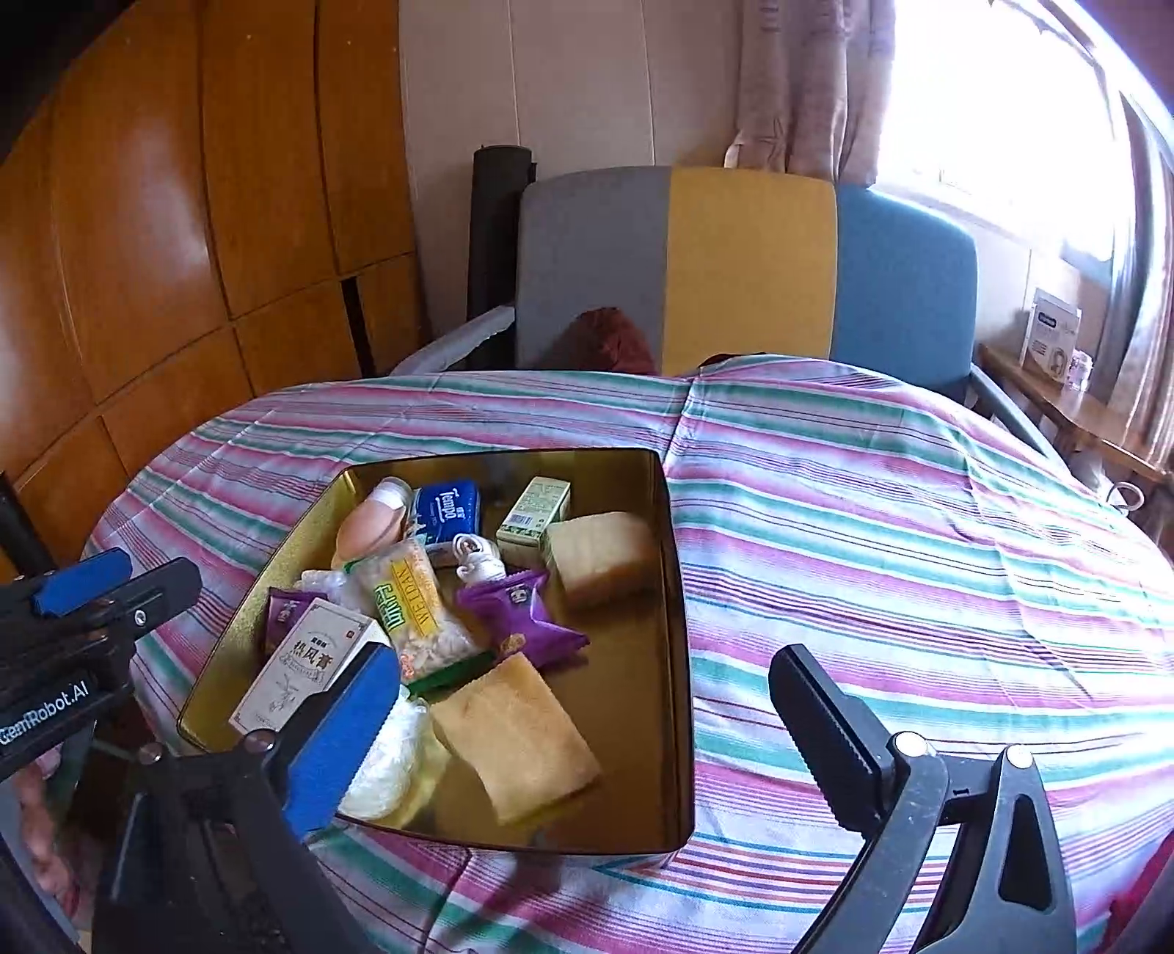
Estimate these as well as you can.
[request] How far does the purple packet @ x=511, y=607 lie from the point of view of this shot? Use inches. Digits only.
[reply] 9.3
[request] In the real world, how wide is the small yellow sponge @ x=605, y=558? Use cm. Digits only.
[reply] 6.4
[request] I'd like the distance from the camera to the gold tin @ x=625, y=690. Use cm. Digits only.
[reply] 23.9
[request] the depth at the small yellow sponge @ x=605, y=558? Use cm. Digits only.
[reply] 26.8
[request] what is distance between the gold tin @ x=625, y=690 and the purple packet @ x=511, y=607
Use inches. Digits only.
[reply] 3.1
